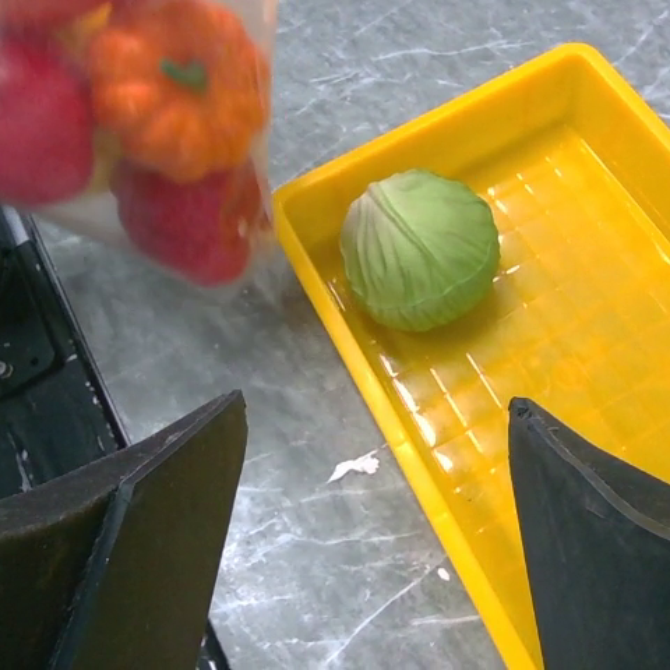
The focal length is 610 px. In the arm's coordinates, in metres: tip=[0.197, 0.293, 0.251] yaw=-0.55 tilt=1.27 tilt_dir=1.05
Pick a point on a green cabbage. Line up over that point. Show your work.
Green cabbage: at (420, 240)
Spot straight below the gripper: (427, 500)
Offset right in the picture ≈ 0.002 m
Offset up in the picture ≈ 0.137 m
Picture right, in the arm's axes = (cos(yaw), sin(yaw)) = (cos(-0.55), sin(-0.55)) = (0.853, -0.523)
Picture up, in the arm's axes = (-sin(yaw), cos(yaw)) = (0.523, 0.853)
Move = offset right × picture right + offset up × picture up = 0.002 × (0.853, -0.523) + 0.137 × (0.523, 0.853) = (0.073, 0.116) m
Goal = tip + move = (0.197, 0.293) + (0.073, 0.116) = (0.270, 0.409) m
Length of the move = √(0.073² + 0.116²) = 0.137 m
Lined up before the move (within 0.02 m)? 0.137 ≥ 0.02, so no
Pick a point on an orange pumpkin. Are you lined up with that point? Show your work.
Orange pumpkin: at (177, 66)
Spot straight below the gripper: (427, 500)
Offset right in the picture ≈ -0.093 m
Offset up in the picture ≈ 0.166 m
Picture right, in the arm's axes = (cos(yaw), sin(yaw)) = (cos(-0.55), sin(-0.55)) = (0.853, -0.523)
Picture up, in the arm's axes = (-sin(yaw), cos(yaw)) = (0.523, 0.853)
Move = offset right × picture right + offset up × picture up = -0.093 × (0.853, -0.523) + 0.166 × (0.523, 0.853) = (0.007, 0.190) m
Goal = tip + move = (0.197, 0.293) + (0.007, 0.190) = (0.204, 0.483) m
Length of the move = √(0.007² + 0.190²) = 0.190 m
Lined up (within 0.02 m)? 0.190 ≥ 0.02, so no
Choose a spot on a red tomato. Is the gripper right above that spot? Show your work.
Red tomato: at (0, 112)
Spot straight below the gripper: (427, 500)
Offset right in the picture ≈ -0.163 m
Offset up in the picture ≈ 0.140 m
Picture right, in the arm's axes = (cos(yaw), sin(yaw)) = (cos(-0.55), sin(-0.55)) = (0.853, -0.523)
Picture up, in the arm's axes = (-sin(yaw), cos(yaw)) = (0.523, 0.853)
Move = offset right × picture right + offset up × picture up = -0.163 × (0.853, -0.523) + 0.140 × (0.523, 0.853) = (-0.066, 0.205) m
Goal = tip + move = (0.197, 0.293) + (-0.066, 0.205) = (0.131, 0.498) m
Length of the move = √((-0.066)² + 0.205²) = 0.215 m
Lined up (within 0.02 m)? 0.215 ≥ 0.02, so no
